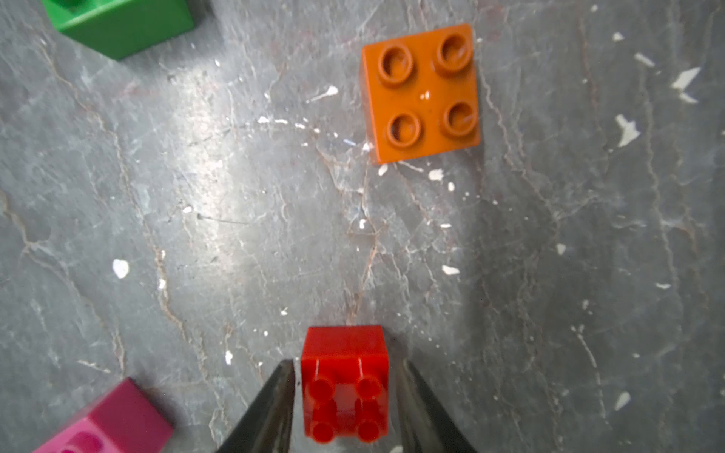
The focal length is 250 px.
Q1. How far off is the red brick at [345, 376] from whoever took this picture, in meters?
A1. 0.090 meters or so.

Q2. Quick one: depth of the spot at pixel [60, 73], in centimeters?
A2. Roughly 9.0 centimeters.

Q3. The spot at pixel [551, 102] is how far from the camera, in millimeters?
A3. Close to 93 millimeters.

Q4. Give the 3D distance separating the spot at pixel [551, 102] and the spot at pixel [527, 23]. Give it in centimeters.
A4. Around 2.7 centimeters.

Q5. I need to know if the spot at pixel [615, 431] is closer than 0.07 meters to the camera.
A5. No

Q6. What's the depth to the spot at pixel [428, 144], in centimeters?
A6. About 7.8 centimeters.

